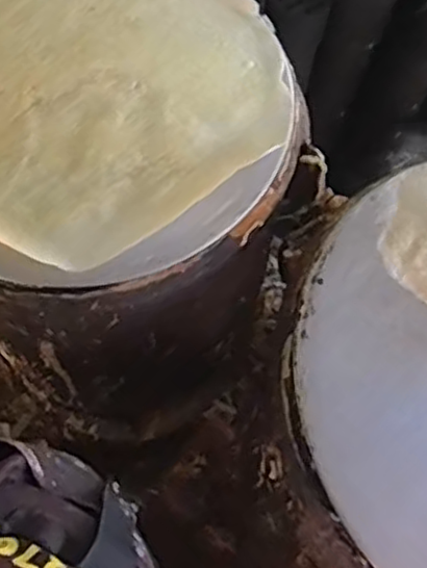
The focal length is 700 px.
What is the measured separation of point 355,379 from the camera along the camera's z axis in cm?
53.1

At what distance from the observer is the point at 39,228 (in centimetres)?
56.5

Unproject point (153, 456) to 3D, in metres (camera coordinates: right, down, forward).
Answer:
(-0.103, 0.286, 1.255)

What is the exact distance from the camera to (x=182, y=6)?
2.168ft

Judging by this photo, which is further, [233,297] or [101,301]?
[233,297]

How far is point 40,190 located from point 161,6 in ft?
0.773

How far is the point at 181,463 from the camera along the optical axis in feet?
3.911

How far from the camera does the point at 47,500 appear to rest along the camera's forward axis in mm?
452

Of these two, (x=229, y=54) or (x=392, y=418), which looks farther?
(x=229, y=54)

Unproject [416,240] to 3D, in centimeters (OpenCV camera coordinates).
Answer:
(15.7, -3.5, 55.1)

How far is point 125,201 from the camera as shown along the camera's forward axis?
1.895ft

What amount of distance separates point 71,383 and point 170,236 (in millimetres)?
305

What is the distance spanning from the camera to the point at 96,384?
0.802 meters

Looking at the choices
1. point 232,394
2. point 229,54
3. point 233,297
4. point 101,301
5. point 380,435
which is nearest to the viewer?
point 380,435

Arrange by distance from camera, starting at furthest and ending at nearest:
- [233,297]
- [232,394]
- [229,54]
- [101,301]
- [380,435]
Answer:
1. [232,394]
2. [233,297]
3. [229,54]
4. [101,301]
5. [380,435]

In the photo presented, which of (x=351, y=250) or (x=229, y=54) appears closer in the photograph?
(x=351, y=250)

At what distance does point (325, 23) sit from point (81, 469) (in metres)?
0.798

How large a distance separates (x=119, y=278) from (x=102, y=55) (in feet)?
0.725

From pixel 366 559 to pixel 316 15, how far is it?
0.788m

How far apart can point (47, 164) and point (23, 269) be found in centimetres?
9.6

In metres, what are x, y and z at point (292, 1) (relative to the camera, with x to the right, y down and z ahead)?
(0.122, -0.436, 1.033)

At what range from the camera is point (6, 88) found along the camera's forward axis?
0.614m

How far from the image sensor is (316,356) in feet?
1.745
